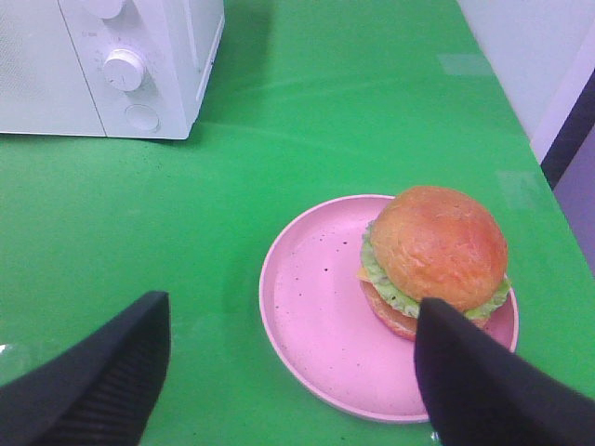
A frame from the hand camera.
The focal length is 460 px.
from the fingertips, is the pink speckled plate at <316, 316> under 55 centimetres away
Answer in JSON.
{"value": true}

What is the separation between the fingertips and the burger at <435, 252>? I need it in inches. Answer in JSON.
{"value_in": 8.9}

